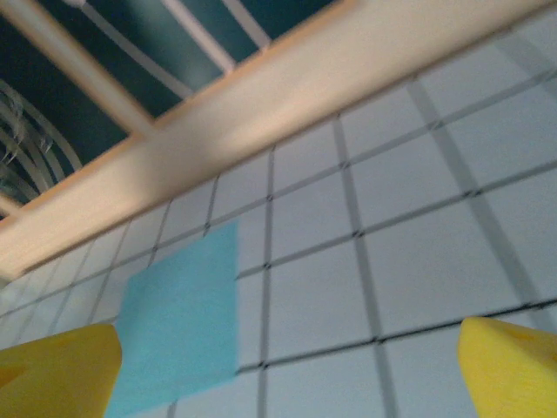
How far is it from the fingertips to the blue paper sheet located at (177, 320)? Answer in millimetres.
320

